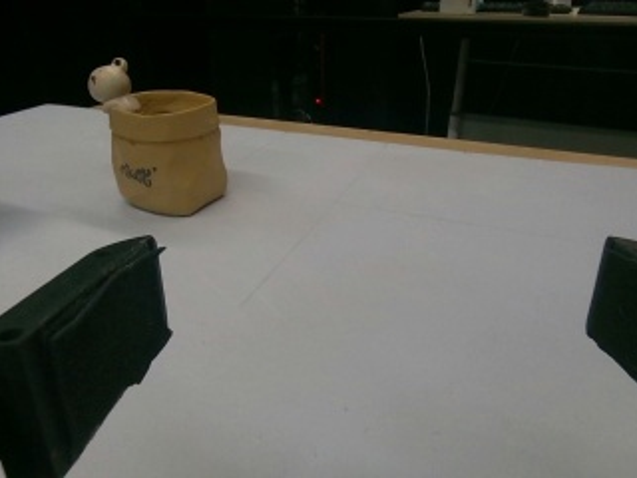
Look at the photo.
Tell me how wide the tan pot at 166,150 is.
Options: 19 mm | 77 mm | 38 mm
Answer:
77 mm
